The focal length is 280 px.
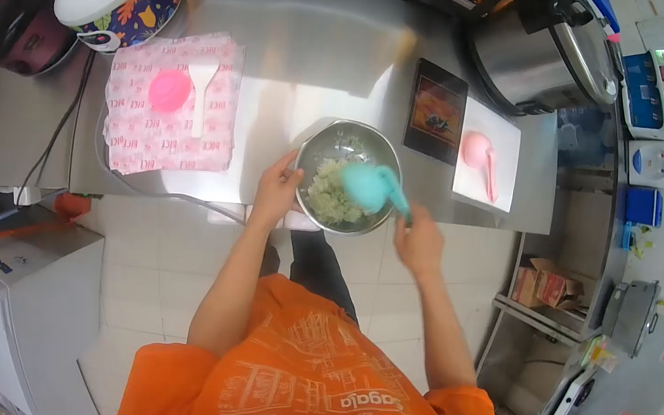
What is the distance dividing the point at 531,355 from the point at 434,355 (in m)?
2.40

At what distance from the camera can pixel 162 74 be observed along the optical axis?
42.6 centimetres

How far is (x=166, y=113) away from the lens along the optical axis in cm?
46.8

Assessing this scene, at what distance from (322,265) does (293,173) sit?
1.321 ft

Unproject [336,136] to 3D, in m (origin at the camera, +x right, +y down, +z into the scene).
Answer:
(0.009, -0.148, 0.570)

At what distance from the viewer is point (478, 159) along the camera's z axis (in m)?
0.65

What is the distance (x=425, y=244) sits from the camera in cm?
40.7

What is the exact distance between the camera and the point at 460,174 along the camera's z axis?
2.156ft

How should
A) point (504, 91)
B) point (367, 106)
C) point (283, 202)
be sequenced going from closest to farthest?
point (283, 202)
point (504, 91)
point (367, 106)

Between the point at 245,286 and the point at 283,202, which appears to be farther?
the point at 283,202

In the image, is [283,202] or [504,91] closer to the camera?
[283,202]

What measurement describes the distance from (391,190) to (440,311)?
0.695ft

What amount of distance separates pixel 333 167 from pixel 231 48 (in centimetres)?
33.9

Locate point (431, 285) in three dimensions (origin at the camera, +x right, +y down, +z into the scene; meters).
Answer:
(0.149, 0.114, 0.387)

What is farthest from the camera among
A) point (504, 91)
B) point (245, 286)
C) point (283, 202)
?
point (504, 91)

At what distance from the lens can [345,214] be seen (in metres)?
0.55

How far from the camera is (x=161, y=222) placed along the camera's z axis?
119.4 cm

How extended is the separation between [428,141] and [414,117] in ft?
1.24

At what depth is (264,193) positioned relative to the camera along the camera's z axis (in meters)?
0.43

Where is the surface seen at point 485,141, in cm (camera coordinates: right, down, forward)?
(40.5, -18.2, 64.9)

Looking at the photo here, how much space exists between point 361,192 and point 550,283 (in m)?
1.68

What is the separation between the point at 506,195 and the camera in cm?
71.5
